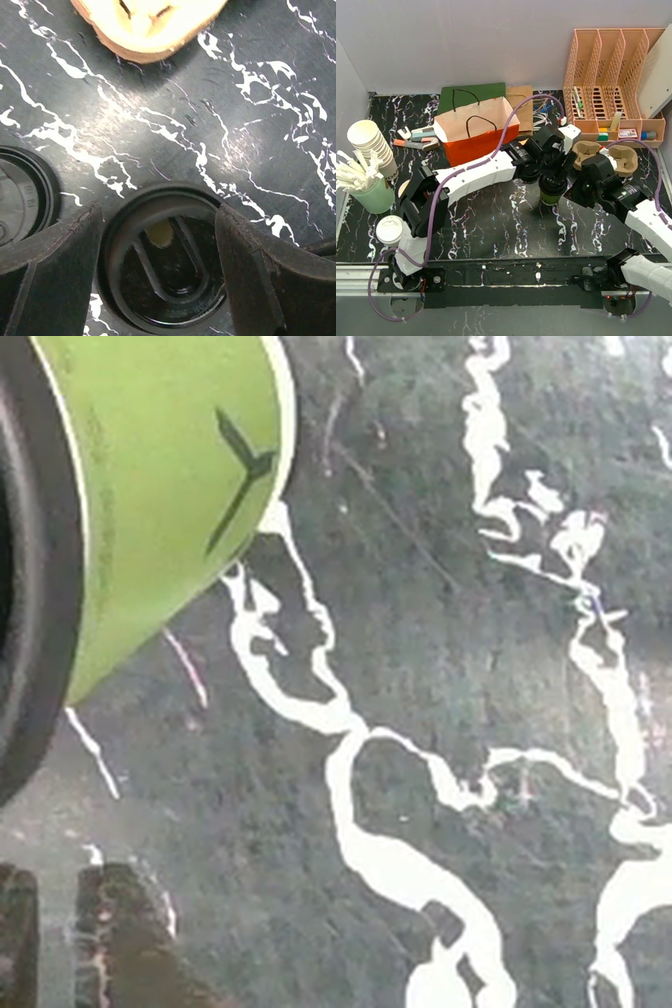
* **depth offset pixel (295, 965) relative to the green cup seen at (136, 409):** 107 mm
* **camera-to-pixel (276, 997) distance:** 274 mm
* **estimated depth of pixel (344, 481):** 240 mm
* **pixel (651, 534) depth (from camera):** 227 mm
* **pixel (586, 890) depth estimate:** 247 mm
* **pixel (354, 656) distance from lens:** 248 mm
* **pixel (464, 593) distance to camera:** 238 mm
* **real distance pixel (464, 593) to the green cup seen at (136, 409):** 89 mm
